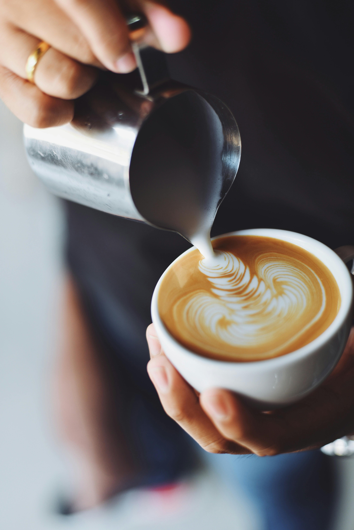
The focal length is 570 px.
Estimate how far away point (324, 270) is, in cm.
34.3
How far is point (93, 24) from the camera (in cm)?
24.7
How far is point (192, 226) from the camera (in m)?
0.348
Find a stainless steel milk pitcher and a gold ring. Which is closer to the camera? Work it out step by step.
Stainless steel milk pitcher: at (143, 149), depth ≈ 31.5 cm
Gold ring: at (35, 60), depth ≈ 27.6 cm
Comparison: 27.6 < 31.5
Closer to the camera: gold ring
